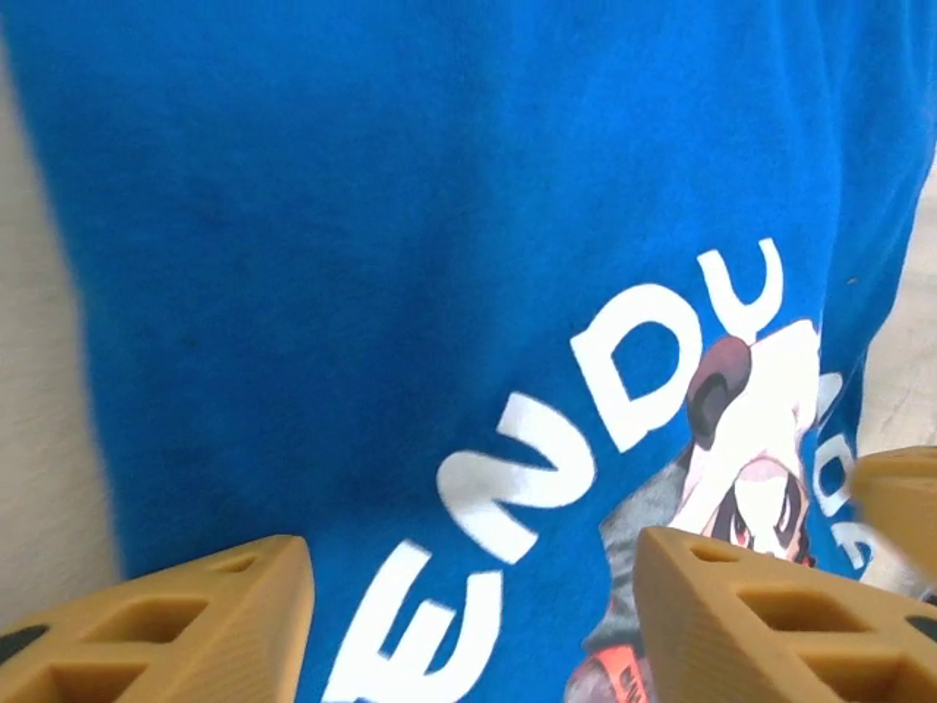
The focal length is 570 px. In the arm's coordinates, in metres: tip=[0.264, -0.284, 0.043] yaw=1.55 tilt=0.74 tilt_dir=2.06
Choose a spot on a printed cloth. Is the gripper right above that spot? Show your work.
Printed cloth: pixel (439, 293)
Going straight down, the gripper lands at: (419, 526)
Gap right in the image ≈ 0.002 m
Gap up in the image ≈ 0.043 m
Image right, in the arm's axes = (cos(yaw), sin(yaw)) = (cos(1.55), sin(1.55)) = (0.021, 1.000)
Image up, in the arm's axes = (-sin(yaw), cos(yaw)) = (-1.000, 0.021)
Move = gap right × image right + gap up × image up = 0.002 × (0.021, 1.000) + 0.043 × (-1.000, 0.021) = (-0.043, 0.003) m
Goal = tip + move = (0.264, -0.284) + (-0.043, 0.003) = (0.221, -0.281) m
Distance to move = √((-0.043)² + 0.003²) = 0.043 m
Lined up (within 0.02 m)? 0.043 ≥ 0.02, so no
